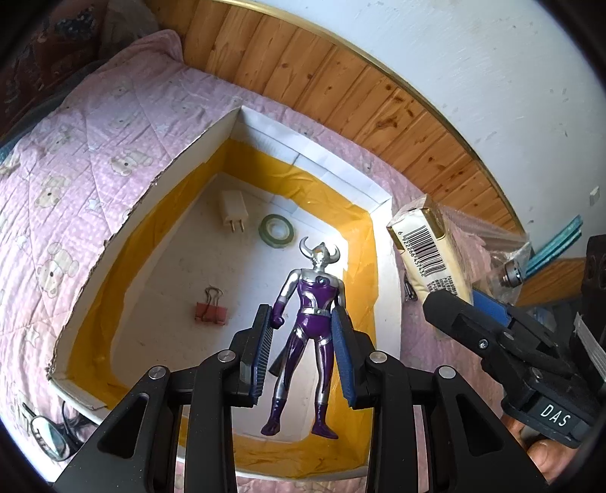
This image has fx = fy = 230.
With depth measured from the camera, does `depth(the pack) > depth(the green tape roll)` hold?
no

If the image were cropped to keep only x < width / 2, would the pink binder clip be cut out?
no

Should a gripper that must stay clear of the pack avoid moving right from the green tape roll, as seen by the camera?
yes

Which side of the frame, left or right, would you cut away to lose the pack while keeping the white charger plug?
right

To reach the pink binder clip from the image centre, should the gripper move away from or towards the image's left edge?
towards

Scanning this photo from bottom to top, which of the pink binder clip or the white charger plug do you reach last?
the white charger plug

